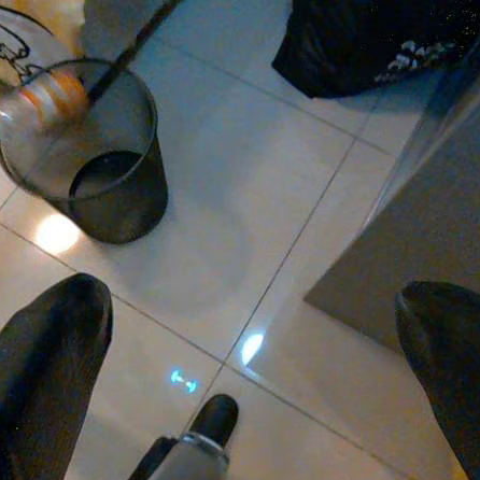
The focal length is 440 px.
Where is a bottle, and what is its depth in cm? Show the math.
Location: (54, 99)
Edges: (19, 88), (35, 130)
Size in the image = √((35 − 19)² + (130 − 88)²) = 45 px
True size ≈ 6.3 cm
Distance = focal length × true size ÷ size in the image = 440 × 6.3 ÷ 45 = 61.6 cm
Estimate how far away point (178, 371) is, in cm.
75.3
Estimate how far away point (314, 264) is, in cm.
80.1
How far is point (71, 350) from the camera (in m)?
0.08
